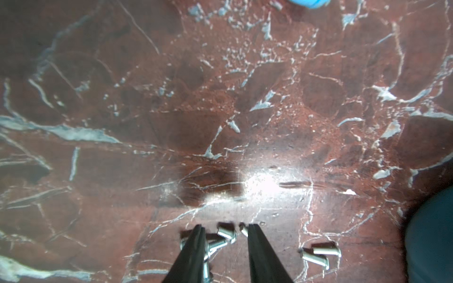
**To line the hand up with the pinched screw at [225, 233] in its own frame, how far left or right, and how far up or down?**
left by 0.001 meters, down by 0.023 meters

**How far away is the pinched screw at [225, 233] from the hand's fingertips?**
0.027 meters

